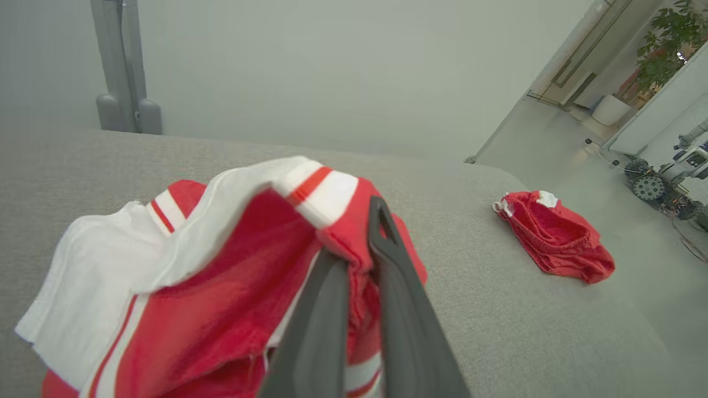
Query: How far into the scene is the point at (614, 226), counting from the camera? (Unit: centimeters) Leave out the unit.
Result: 161.4
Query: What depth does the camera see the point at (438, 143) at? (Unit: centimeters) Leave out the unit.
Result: 82.1
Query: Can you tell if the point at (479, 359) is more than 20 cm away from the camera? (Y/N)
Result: Y
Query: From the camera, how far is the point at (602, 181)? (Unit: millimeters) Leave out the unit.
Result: 2147
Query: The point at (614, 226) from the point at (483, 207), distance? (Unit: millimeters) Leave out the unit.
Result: 1846
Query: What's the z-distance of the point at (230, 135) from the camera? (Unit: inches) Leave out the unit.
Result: 24.4
